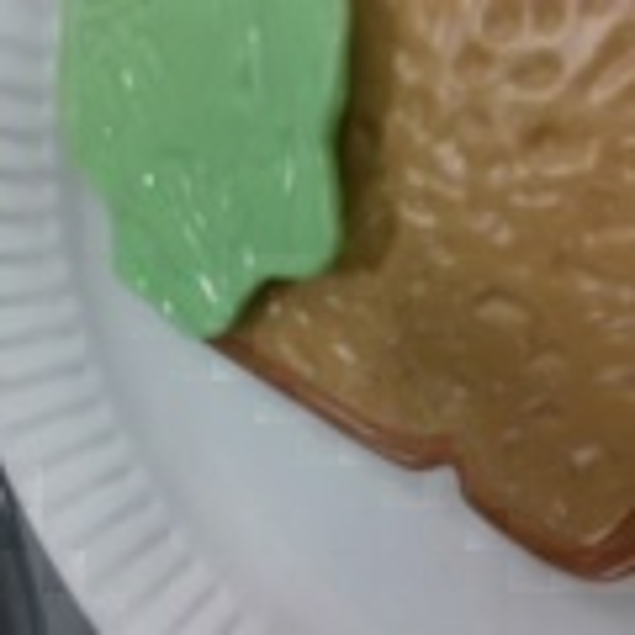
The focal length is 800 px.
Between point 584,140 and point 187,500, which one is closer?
point 584,140

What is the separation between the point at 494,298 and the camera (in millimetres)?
99

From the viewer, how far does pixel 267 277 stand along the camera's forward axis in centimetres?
11.1

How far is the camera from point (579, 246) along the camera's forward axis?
0.094 m

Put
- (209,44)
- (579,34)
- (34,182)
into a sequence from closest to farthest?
1. (579,34)
2. (209,44)
3. (34,182)

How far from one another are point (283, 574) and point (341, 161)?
85mm

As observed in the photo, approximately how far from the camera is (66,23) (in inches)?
5.45

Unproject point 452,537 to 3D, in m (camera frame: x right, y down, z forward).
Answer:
(0.018, 0.032, 0.132)

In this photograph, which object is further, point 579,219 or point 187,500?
point 187,500

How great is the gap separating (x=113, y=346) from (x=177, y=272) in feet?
0.136

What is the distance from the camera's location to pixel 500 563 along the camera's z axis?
12.7 centimetres

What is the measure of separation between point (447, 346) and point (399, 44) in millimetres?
38

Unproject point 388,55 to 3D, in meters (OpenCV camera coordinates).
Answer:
(0.005, -0.035, 0.097)

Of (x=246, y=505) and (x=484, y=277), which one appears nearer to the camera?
(x=484, y=277)

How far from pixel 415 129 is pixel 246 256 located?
30 mm

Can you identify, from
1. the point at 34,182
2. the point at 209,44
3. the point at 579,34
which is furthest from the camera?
the point at 34,182

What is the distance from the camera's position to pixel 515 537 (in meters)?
0.108

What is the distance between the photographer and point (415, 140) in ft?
0.324

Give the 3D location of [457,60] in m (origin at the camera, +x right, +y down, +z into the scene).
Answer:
(0.013, -0.033, 0.094)

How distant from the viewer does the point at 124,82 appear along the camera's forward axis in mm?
125

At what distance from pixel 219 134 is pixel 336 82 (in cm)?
2.5

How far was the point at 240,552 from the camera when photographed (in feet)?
0.515

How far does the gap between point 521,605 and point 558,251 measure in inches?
2.40
